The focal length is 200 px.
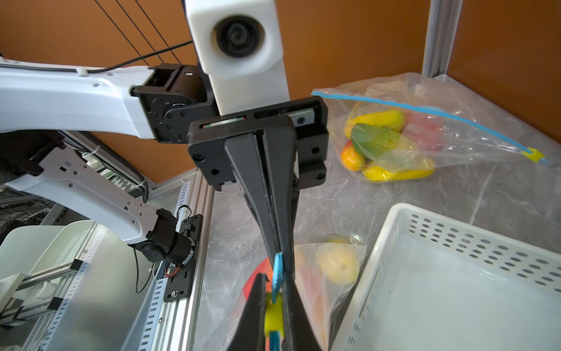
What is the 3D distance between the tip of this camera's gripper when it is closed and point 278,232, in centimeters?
2.3

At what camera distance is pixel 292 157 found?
12.1 centimetres

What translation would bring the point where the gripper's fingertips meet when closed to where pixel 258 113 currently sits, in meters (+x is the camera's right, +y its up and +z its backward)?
(-0.012, 0.090, -0.048)

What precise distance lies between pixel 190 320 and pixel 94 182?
304 mm

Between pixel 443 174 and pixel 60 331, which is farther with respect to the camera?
pixel 60 331

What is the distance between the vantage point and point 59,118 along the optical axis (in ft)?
0.707

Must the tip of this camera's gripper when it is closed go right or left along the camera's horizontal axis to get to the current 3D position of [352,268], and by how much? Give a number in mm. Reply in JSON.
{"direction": "right", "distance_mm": 112}

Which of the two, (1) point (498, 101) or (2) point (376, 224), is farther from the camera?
(1) point (498, 101)

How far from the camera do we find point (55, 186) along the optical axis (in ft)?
0.925

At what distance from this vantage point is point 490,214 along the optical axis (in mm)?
314

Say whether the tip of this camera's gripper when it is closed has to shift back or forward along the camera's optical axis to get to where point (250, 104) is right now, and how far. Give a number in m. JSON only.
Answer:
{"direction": "forward", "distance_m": 0.054}

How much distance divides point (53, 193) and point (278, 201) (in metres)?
0.373

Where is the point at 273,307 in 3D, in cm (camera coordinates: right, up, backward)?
(-0.1, -5.2, -8.0)

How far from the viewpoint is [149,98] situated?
19.0 centimetres

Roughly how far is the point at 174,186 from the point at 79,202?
416mm

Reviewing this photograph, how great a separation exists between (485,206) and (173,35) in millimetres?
696

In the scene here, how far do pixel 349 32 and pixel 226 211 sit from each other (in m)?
0.542

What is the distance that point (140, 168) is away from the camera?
0.728 m

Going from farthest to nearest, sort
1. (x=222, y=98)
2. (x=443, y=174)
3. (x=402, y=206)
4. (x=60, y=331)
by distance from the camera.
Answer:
(x=60, y=331), (x=443, y=174), (x=402, y=206), (x=222, y=98)

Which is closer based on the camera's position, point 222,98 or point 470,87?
point 222,98

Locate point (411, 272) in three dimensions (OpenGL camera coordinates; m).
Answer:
(0.216, -0.148, -0.309)

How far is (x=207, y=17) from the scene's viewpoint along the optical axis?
83 millimetres

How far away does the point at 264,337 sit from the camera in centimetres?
6.4

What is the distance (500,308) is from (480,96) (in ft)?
1.377

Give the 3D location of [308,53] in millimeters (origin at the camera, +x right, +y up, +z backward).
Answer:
(88, 292, -519)

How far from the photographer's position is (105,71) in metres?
0.204

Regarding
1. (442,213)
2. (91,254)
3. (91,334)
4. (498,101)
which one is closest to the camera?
(442,213)
